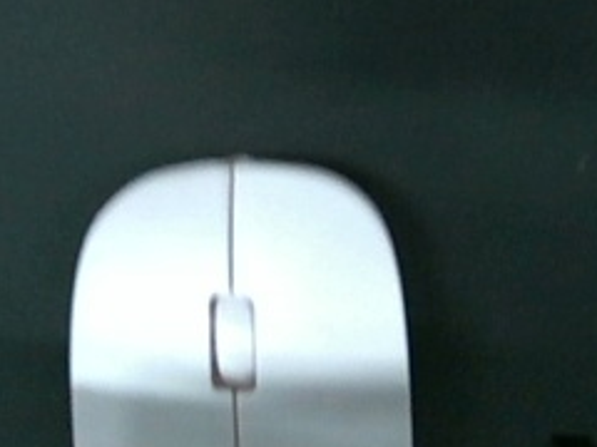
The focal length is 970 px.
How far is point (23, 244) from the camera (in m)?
0.176
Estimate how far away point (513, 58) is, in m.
0.165
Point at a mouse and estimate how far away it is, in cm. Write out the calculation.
Location: (240, 319)
Edges: (72, 443), (410, 429)
Size in the image = sqrt((410 - 72)^2 + (443 - 429)^2) = 338 px
Physical size: about 5.8 cm
Distance = focal length * physical size / size in the image = 970 * 5.8 / 338 = 16.6 cm
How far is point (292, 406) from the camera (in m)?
0.163
